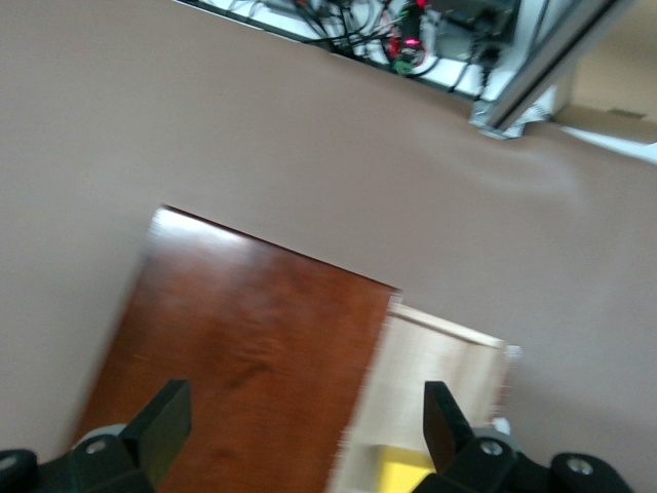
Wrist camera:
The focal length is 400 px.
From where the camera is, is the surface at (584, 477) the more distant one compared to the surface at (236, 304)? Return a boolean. false
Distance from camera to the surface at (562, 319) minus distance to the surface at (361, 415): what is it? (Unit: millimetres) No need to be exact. 133 mm
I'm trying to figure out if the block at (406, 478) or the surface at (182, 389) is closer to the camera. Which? the surface at (182, 389)
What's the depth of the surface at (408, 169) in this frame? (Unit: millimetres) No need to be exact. 629 mm
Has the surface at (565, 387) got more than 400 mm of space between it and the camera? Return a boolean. true
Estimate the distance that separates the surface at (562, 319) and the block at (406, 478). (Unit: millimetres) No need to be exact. 345 mm
